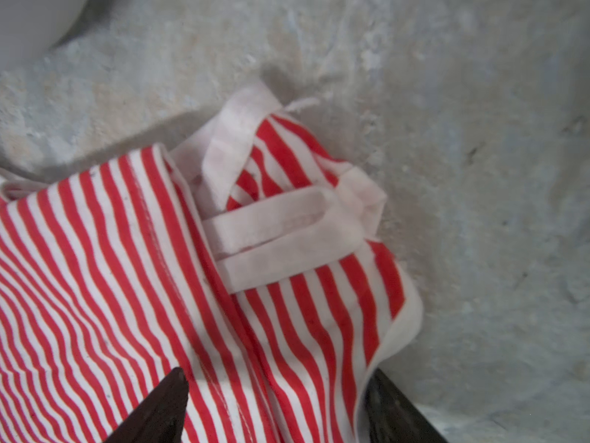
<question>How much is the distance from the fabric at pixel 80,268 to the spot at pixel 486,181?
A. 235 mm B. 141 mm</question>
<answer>B</answer>
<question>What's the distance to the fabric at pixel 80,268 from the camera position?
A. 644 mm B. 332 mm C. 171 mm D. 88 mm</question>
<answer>D</answer>
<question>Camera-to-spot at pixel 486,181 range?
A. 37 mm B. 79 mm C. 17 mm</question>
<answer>B</answer>
